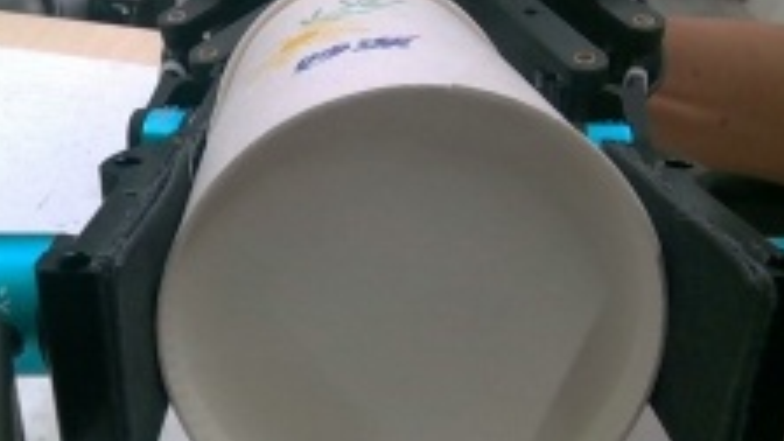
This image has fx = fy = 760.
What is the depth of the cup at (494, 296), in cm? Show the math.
Real span ≈ 5.2 cm
Endpoints: (187, 206), (660, 346)
Span in the image = √((660 - 187)² + (346 - 206)²) = 493 px
Distance = focal length × real span / span in the image = 760 × 5.2 / 493 = 8.0 cm
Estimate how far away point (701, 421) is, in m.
0.077
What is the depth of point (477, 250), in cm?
7.9
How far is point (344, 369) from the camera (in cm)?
8.1
